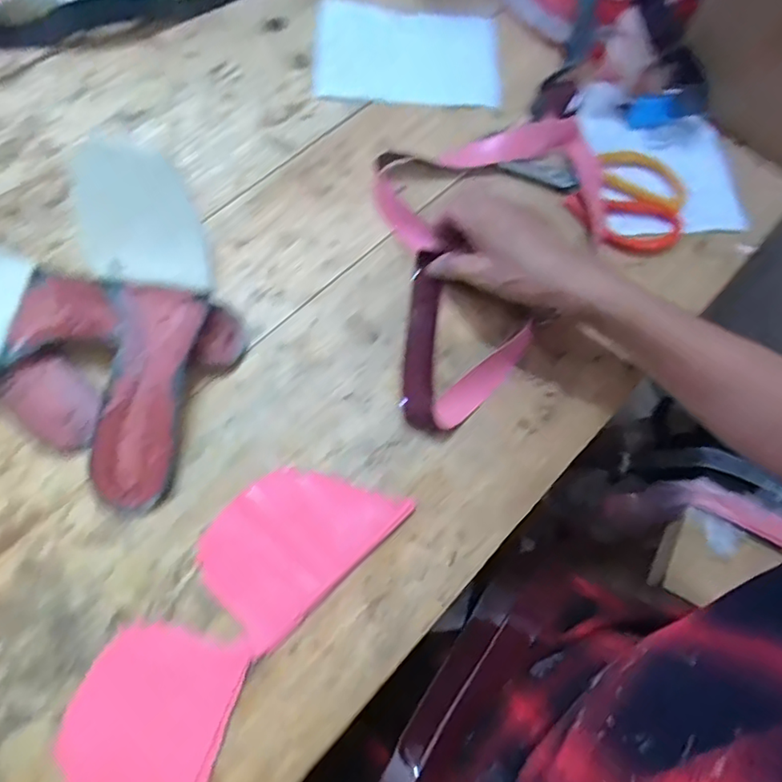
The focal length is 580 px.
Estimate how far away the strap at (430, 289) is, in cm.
51.3
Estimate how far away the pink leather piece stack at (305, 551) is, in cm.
40.3
